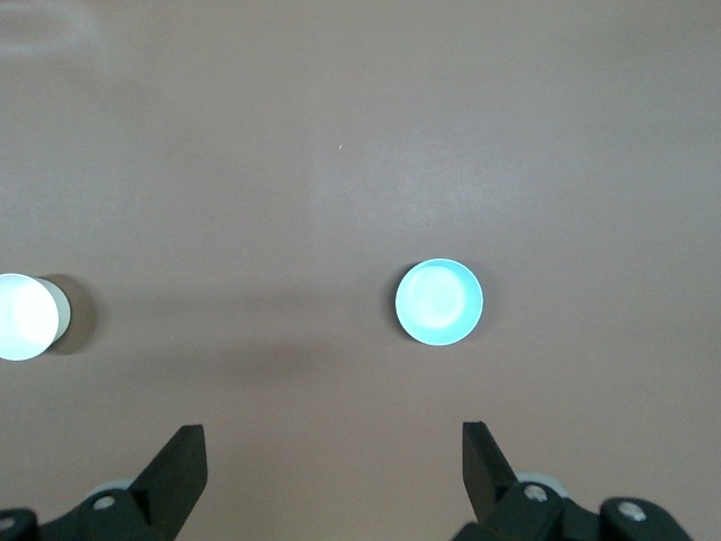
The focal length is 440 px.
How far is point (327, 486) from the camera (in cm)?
67.1
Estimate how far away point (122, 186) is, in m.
0.62
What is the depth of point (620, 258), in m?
0.64
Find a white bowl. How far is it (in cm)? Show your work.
Position in the image: (25, 318)
Opposite edges: (36, 277), (36, 356)
Size in the image = 356 - 277 = 79 px
Real size ≈ 10.8 cm
Distance from the camera = focal length × real size / size in the image = 440 × 10.8 / 79 = 60.2 cm
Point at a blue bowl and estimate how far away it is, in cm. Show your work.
Position in the image: (438, 301)
Opposite edges: (394, 302), (483, 302)
Size in the image = 483 - 394 = 89 px
Real size ≈ 12.4 cm
Distance from the camera = focal length × real size / size in the image = 440 × 12.4 / 89 = 61.3 cm
